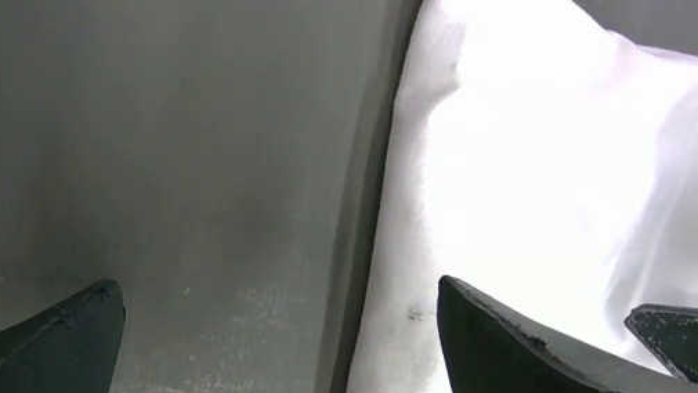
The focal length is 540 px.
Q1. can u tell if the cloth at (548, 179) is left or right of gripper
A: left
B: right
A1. B

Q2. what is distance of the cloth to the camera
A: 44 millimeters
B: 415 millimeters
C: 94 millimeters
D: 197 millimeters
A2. D

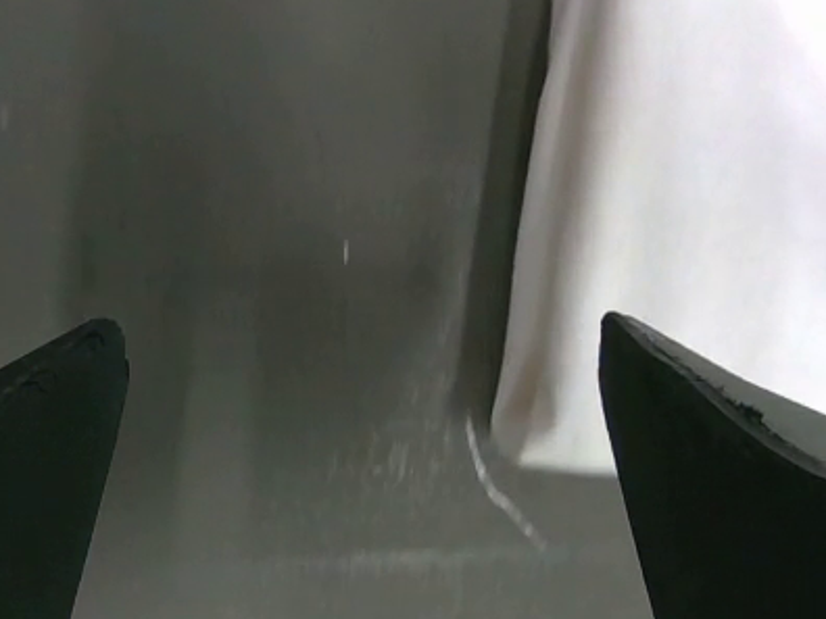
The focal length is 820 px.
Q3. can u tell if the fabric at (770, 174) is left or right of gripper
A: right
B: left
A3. A

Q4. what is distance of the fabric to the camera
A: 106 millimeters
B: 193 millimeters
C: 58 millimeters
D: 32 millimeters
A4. B

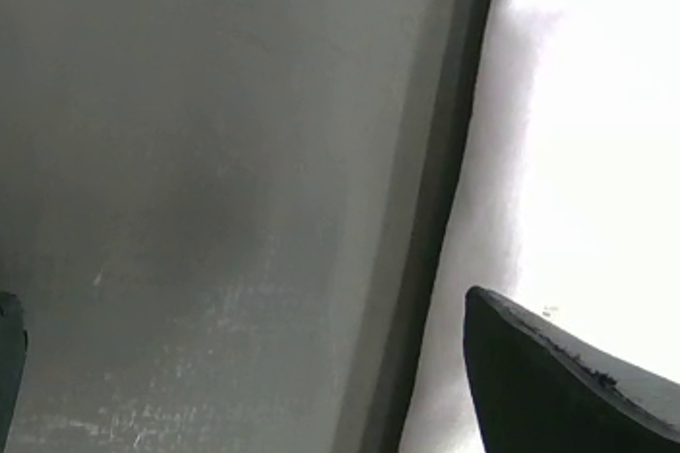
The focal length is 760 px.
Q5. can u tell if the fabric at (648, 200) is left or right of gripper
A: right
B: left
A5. A

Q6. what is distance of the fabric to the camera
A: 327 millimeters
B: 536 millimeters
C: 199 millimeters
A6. C

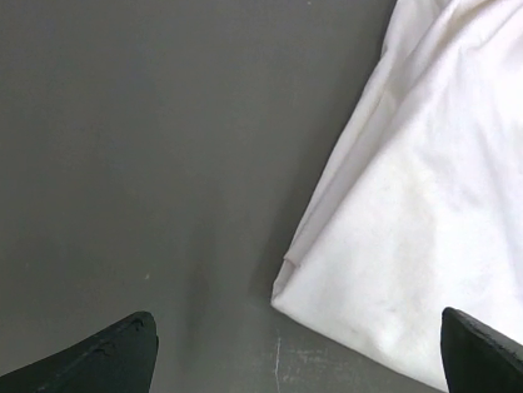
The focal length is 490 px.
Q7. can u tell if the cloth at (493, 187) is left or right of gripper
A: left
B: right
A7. B

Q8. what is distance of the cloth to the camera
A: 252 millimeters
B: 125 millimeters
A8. A

